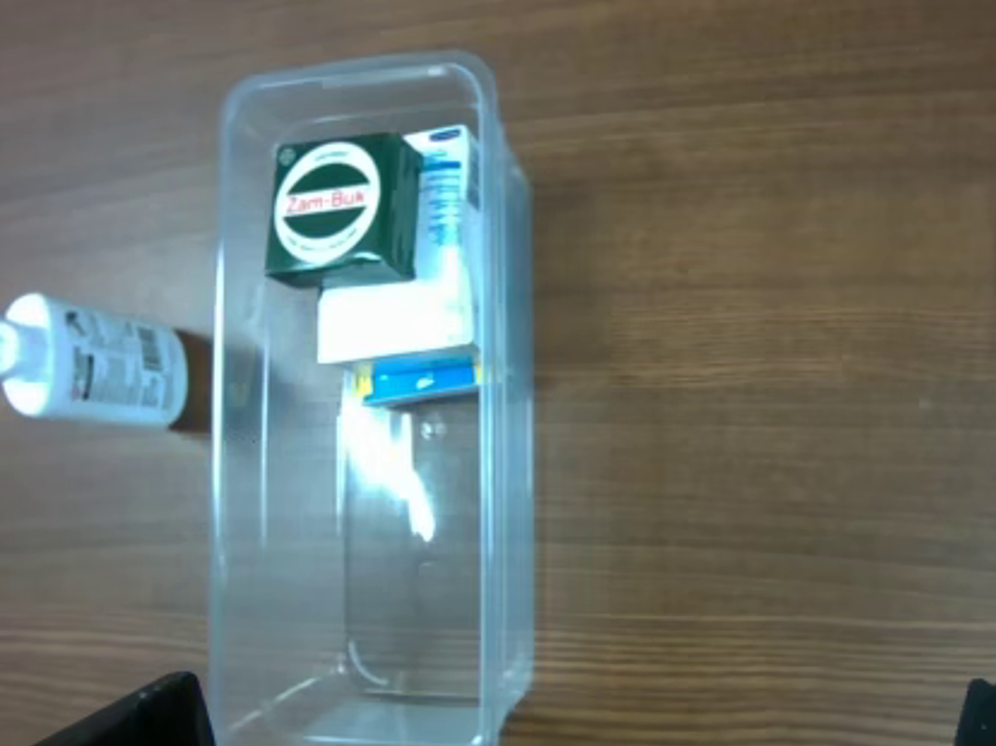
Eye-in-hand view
<question>So how far away from us is the container located at (374,626) in this picture (centimeters)?</question>
<answer>43.3</answer>
<question>How much distance separates the camera from the green Zam-Buk box (centimeters)?</question>
<answer>34.3</answer>
<question>the green Zam-Buk box, width
I need it in centimeters.</question>
<answer>6.5</answer>
<question>Need depth of the small white bottle from the camera. I need it in centimeters.</question>
<answer>39.1</answer>
<question>Estimate the true distance between the green Zam-Buk box located at (347,179) and the small white bottle located at (90,366). I need it in centimeters.</question>
<answer>17.3</answer>
